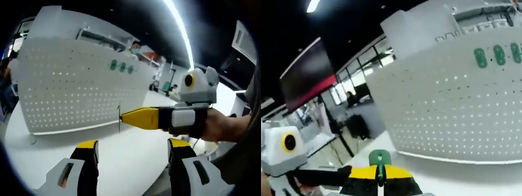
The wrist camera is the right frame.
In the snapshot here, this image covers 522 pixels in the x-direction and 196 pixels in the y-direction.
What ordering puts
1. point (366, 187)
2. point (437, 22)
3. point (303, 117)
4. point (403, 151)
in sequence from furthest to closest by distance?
point (303, 117) → point (437, 22) → point (403, 151) → point (366, 187)

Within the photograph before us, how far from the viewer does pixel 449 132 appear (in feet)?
1.011

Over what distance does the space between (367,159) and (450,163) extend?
0.398 m

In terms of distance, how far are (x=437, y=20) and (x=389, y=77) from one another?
2.661 m

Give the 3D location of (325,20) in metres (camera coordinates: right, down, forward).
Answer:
(-1.297, -1.698, 1.764)

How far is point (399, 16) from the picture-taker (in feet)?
7.871

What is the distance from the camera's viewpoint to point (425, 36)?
7.775 feet

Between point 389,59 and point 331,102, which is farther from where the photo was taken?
point 331,102

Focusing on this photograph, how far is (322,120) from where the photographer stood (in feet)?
2.604

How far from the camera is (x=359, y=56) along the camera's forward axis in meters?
4.449

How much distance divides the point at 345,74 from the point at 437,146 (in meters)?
5.601

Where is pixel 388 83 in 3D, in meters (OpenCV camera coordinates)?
(-0.011, -0.050, 0.389)

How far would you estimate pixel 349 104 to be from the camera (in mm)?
2907

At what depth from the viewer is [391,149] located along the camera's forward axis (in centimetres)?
55.4

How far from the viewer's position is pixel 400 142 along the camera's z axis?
466mm

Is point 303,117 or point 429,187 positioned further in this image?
point 303,117

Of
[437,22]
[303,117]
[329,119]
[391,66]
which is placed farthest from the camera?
[303,117]

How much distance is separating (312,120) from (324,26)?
11.025 feet

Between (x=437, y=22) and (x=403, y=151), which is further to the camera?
(x=437, y=22)

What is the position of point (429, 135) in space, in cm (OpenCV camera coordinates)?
(13.0, 12.1, 35.9)

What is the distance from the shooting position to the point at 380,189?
315mm

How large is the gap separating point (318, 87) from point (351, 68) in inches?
184.75

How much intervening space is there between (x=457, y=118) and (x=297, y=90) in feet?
3.120
